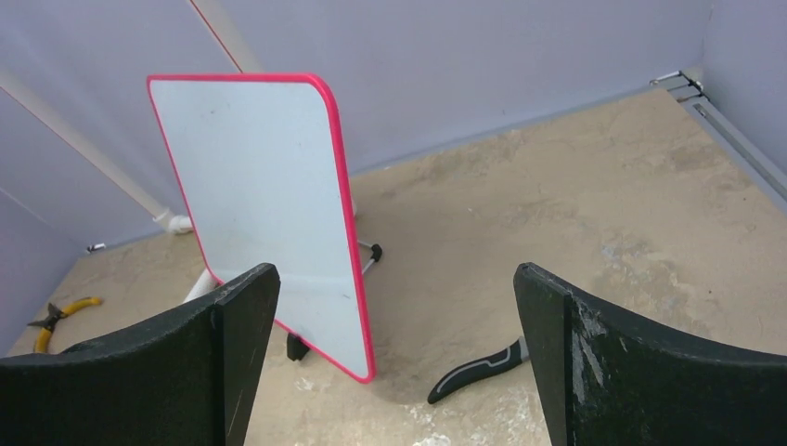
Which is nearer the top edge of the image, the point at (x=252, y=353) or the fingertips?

the fingertips

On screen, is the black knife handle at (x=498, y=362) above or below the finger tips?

below

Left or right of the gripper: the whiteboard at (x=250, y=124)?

left

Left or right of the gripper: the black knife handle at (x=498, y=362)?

right

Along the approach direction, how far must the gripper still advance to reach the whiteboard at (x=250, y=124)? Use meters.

0.216

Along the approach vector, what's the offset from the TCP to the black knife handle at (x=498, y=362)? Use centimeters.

7.8

